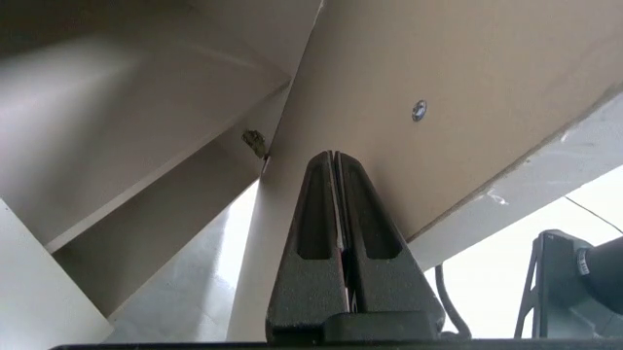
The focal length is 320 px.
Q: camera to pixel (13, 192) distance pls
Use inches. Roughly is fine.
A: Roughly 11 in
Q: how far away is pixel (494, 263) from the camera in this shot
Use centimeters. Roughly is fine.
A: Roughly 96 cm
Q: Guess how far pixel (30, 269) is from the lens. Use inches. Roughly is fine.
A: Roughly 10 in
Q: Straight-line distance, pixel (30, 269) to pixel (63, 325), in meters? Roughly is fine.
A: Roughly 0.14 m
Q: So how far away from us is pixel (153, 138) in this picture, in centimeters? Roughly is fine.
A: Roughly 36 cm
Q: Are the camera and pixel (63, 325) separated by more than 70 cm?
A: No
